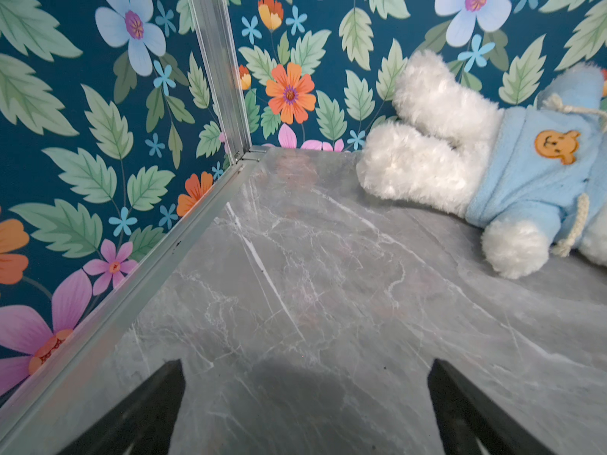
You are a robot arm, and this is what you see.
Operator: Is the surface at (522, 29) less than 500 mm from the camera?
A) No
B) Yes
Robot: B
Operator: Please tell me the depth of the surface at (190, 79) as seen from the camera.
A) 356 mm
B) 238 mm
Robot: A
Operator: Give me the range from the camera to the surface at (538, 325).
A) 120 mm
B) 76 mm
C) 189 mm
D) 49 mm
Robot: C
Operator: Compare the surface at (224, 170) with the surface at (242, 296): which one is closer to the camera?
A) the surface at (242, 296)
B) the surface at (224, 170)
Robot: A
